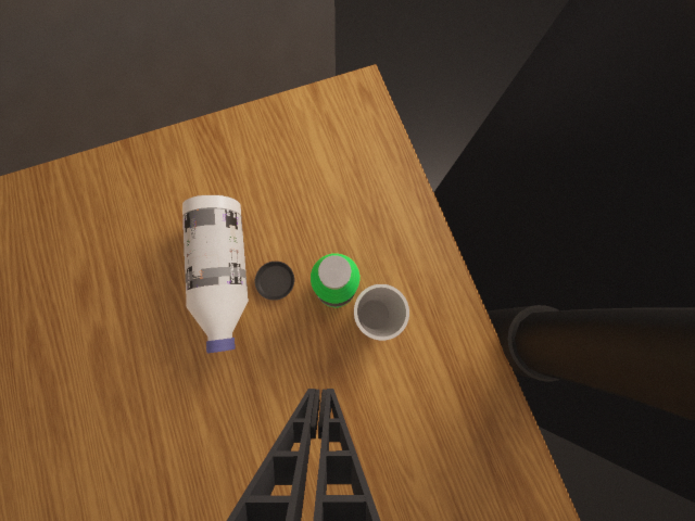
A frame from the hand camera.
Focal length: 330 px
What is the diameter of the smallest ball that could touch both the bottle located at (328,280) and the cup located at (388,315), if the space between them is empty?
0.5 centimetres
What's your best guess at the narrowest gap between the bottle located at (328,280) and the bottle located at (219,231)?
7.9 centimetres
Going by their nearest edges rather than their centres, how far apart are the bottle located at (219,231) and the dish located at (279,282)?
1.2 centimetres
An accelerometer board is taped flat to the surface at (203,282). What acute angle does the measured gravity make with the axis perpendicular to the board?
5°
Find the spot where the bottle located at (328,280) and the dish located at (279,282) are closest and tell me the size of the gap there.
2.7 centimetres
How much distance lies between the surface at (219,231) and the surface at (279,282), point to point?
9.7 centimetres
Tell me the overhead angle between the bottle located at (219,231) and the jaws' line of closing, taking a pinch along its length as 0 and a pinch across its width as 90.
82°
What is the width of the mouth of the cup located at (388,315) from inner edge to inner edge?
5.1 centimetres
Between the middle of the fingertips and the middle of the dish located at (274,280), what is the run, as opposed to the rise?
11.2 centimetres
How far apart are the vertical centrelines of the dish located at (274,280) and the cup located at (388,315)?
13.3 centimetres
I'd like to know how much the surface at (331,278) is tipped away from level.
1°
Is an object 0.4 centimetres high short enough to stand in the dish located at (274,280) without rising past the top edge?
yes
